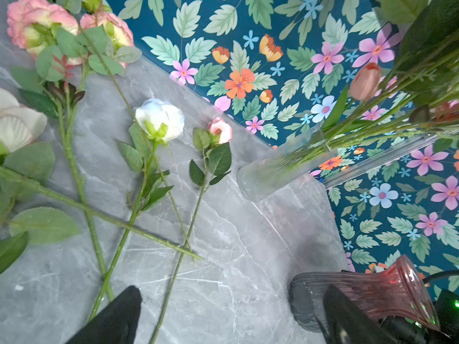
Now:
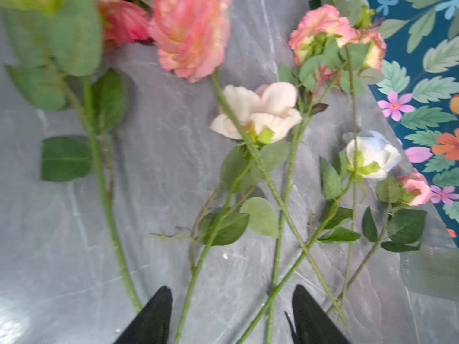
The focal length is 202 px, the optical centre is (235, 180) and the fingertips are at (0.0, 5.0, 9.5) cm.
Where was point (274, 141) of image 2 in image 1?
[18, 147]
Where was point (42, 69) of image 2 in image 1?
out of view
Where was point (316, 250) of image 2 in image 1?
[148, 220]
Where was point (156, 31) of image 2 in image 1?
out of view
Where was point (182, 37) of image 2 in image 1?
out of view
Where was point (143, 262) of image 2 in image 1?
out of view
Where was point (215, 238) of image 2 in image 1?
out of view
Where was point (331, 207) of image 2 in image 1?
[144, 177]
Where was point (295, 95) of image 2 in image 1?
[10, 93]
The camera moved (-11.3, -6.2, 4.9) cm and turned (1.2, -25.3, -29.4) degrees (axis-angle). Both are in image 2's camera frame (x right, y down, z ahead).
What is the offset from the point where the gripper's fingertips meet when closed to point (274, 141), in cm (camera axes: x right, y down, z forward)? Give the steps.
In image 1: (18, 147)
Lens distortion: small
Without the rotation = (18, 147) rotated by (-1.2, 25.3, 29.4) degrees = (181, 101)
Shift in x = 181 − 274 = -93 px
Pixels from centre = 181 − 235 = -54 px
Depth = (focal length × move right − pixels from centre × move ahead) / shift = (202 × (-11.3) − (-54) × 4.9) / (-93) = (-2282.6 − (-264.6)) / (-93) = -2018 / (-93) = 21.7 cm
Right of the camera ≈ 4.2 cm
Down from the camera ≈ -4.0 cm
Offset = (right, down, depth) − fingertips = (4.2, -4.0, 21.7) − (0.0, 5.0, 9.5) = (4.2, -9.0, 12.2) cm
Between the fingers? no
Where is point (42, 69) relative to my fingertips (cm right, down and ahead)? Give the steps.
In image 1: out of view, so can't triangulate
Depth ≈ 13.9 cm
Right of the camera ≈ -13.3 cm
Down from the camera ≈ -7.2 cm
Offset = (right, down, depth) − fingertips = (-13.3, -7.2, 13.9) − (0.0, 5.0, 9.5) = (-13.3, -12.2, 4.4) cm
Between the fingers? no
